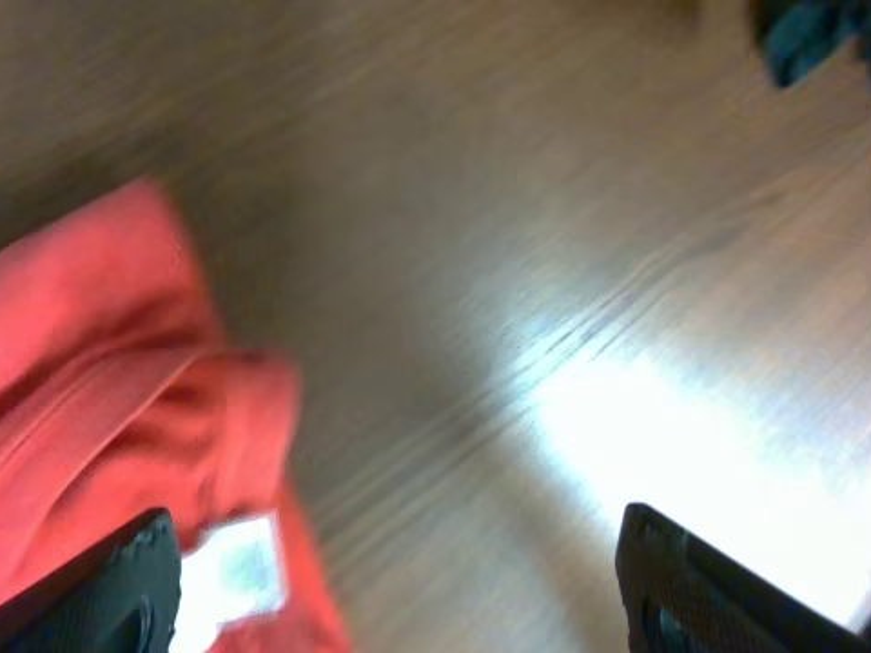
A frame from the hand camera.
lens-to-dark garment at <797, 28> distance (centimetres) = 35.0
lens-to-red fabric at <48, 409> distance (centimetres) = 19.6
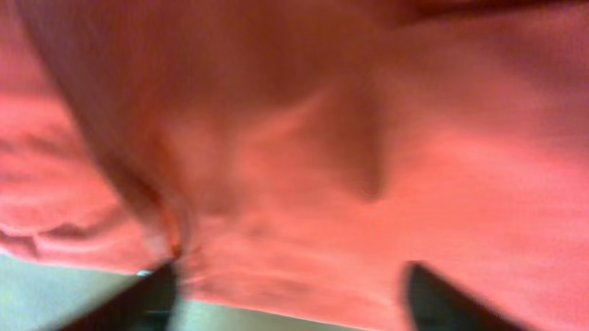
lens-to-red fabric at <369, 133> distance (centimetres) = 12.4
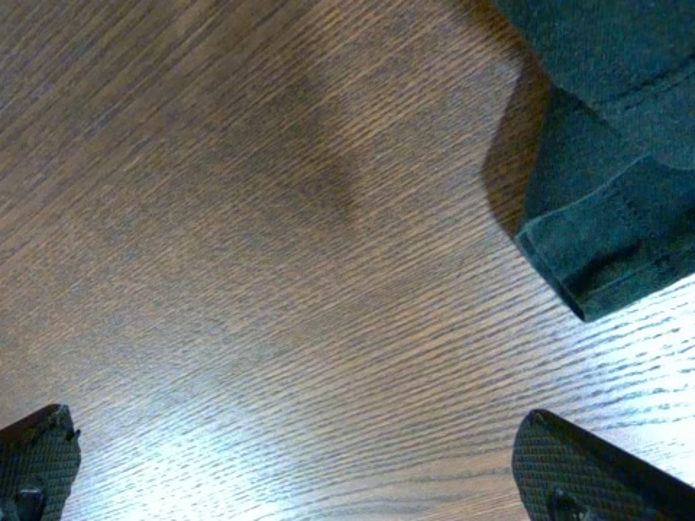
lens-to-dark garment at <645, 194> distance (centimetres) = 12.1
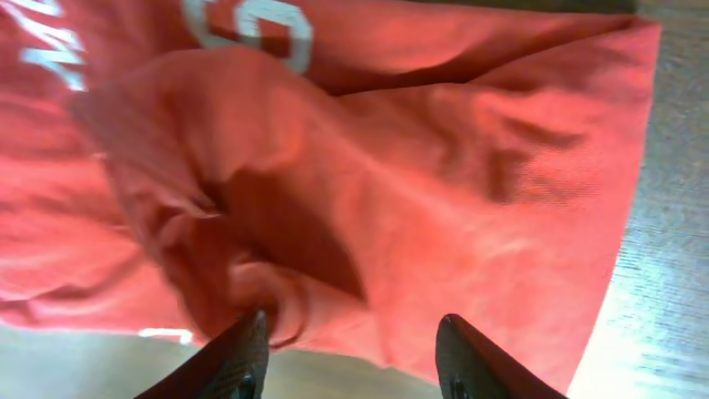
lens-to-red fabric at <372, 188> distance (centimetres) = 16.2
